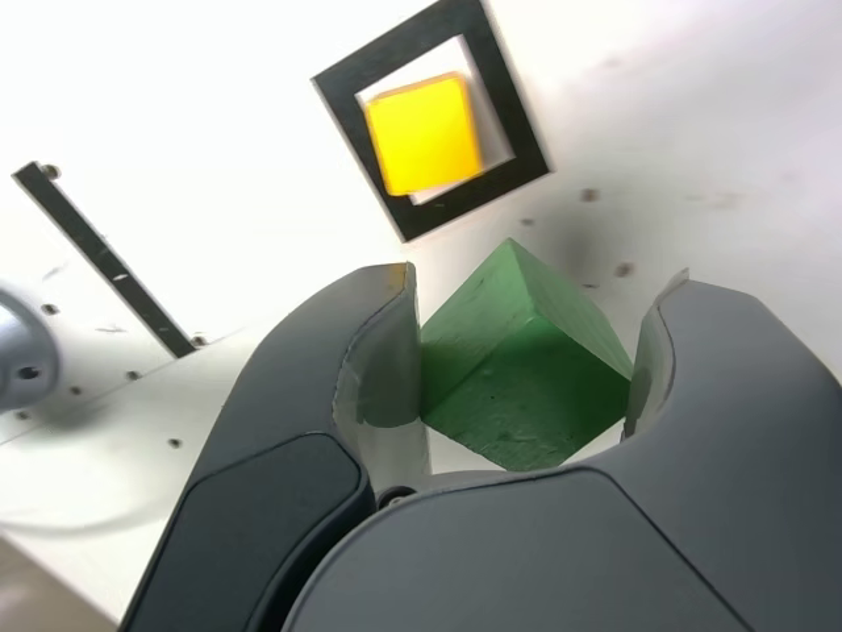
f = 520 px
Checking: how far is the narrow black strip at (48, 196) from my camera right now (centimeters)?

Around 31.2 cm.

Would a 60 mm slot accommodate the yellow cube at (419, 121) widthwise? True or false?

True.

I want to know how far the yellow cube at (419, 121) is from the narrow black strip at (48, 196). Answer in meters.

0.238 m or so.

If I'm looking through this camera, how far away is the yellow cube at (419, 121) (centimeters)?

It's about 24.6 cm away.

